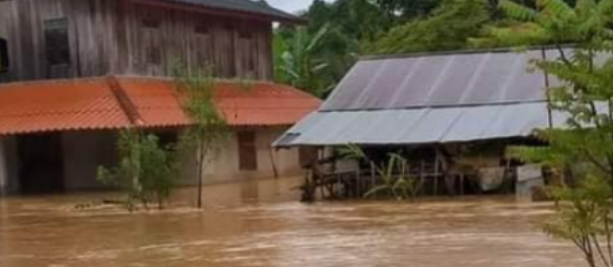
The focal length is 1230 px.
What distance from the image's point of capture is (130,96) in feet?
97.6

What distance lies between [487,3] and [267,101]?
6.93 meters

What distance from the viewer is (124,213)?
21.4m

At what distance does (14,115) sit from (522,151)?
23.4 meters

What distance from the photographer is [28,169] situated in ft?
108

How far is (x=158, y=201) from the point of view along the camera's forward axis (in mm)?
22839

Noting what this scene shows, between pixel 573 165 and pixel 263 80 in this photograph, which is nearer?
pixel 573 165

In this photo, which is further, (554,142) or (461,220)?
(461,220)

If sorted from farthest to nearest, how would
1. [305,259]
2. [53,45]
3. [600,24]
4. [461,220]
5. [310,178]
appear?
[53,45] > [310,178] > [461,220] > [305,259] > [600,24]

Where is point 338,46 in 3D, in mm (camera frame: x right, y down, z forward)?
(1151, -3080, 43979)

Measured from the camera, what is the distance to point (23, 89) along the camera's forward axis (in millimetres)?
31367

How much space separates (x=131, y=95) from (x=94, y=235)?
13.0m

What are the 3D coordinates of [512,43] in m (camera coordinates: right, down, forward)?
(1.37, -0.59, 8.24)

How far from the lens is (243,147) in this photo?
1307 inches

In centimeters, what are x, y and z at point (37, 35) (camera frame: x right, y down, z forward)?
(-687, -248, 3156)

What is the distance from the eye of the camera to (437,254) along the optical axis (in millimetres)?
12606

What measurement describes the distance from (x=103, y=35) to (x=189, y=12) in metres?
3.68

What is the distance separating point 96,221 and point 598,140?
13.2 m

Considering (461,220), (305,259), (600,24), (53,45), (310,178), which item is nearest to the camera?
(600,24)

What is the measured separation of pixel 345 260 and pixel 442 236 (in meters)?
2.41

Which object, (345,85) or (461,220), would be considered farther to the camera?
(345,85)

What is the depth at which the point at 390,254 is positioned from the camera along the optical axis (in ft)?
42.3

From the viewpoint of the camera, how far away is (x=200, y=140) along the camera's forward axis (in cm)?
2176
